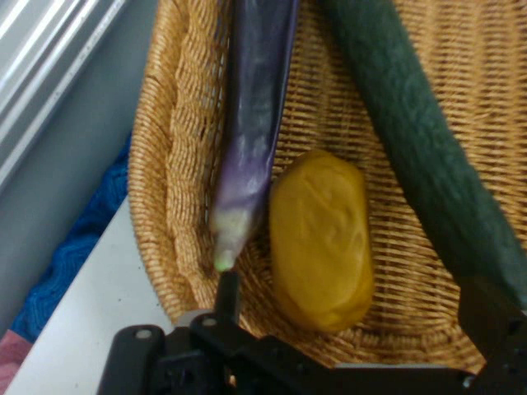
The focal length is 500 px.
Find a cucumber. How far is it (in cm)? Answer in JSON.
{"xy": [420, 140], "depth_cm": 24.0}
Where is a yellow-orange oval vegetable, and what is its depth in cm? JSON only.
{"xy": [321, 248], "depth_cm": 24.4}
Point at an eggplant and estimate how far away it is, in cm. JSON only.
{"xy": [251, 123], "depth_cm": 27.8}
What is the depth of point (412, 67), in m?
0.256
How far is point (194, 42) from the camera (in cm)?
28.5
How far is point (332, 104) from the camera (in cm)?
30.6
